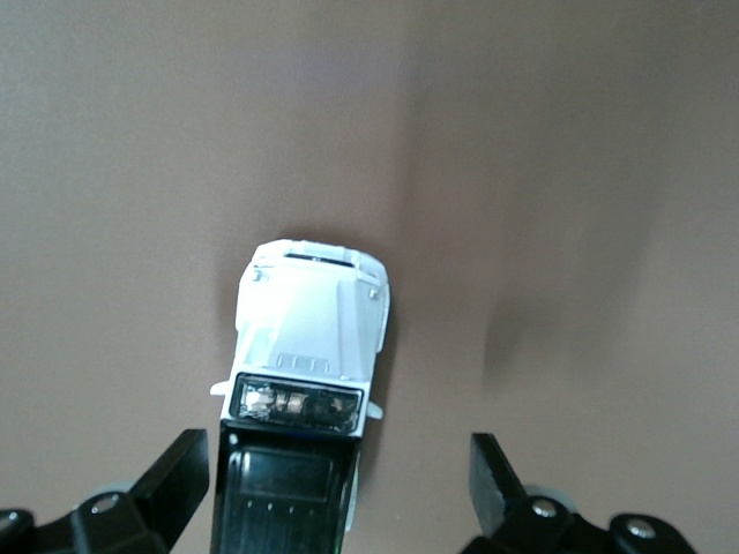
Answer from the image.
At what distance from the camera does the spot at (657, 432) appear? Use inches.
about 7.6 inches

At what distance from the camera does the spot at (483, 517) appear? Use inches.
about 5.1 inches

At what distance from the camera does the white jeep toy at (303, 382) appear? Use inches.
about 5.8 inches

